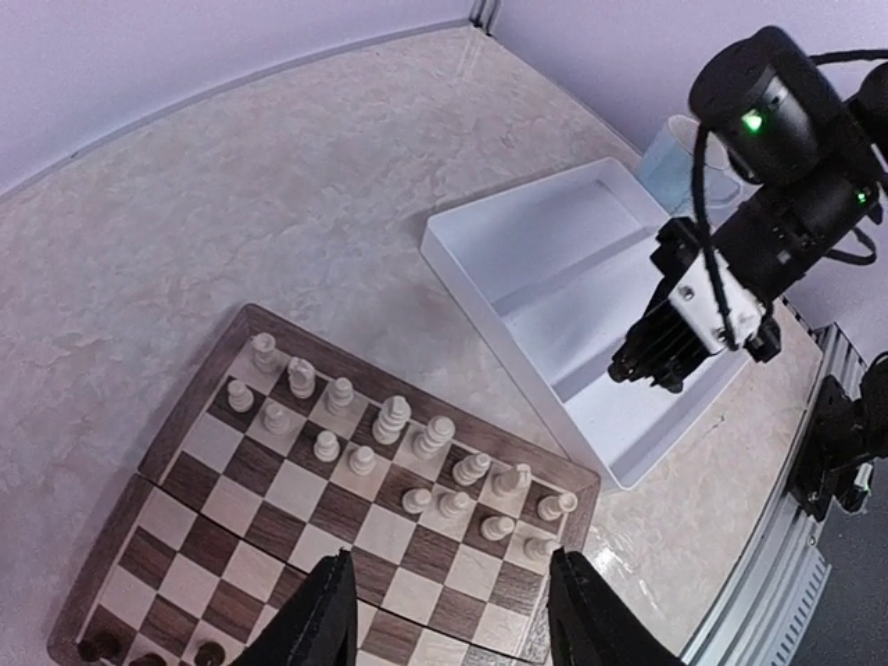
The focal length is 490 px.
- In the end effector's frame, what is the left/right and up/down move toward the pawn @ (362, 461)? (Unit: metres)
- Left 0.048m; down 0.101m.
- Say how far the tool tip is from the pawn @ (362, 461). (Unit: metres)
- 0.190m.
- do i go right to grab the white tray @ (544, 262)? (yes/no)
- Yes.
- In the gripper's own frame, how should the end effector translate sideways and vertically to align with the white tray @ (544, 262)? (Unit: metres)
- Right 0.093m; down 0.050m.
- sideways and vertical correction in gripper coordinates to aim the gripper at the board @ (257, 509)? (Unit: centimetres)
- Left 11.4cm; down 12.7cm.
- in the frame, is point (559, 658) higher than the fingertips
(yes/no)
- No.
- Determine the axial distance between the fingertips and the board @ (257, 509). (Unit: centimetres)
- 13.4cm.
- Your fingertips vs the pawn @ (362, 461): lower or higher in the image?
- Lower.
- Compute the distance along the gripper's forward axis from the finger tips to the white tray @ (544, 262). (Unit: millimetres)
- 368mm.
